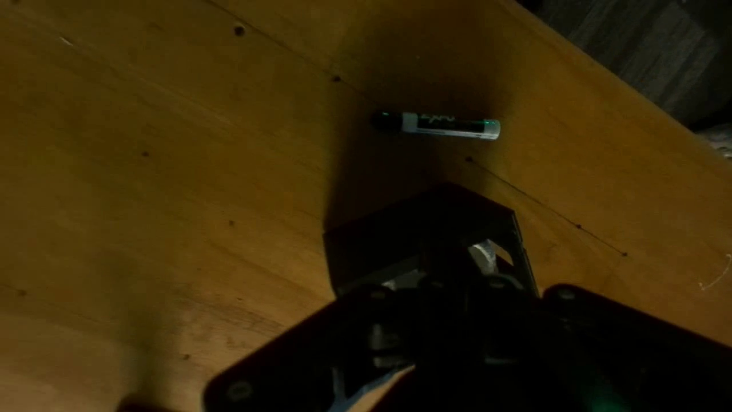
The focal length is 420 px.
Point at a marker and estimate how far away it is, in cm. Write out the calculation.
Location: (408, 122)
Edge pixels: (371, 119), (499, 130)
Size in pixels = sqrt((499 - 371)^2 + (130 - 119)^2) = 128 px
Real size: about 12.0 cm
Depth = focal length * real size / size in pixels = 420 * 12.0 / 128 = 39.4 cm
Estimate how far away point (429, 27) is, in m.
0.376
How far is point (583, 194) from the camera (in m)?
0.436
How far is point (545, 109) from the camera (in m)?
0.409
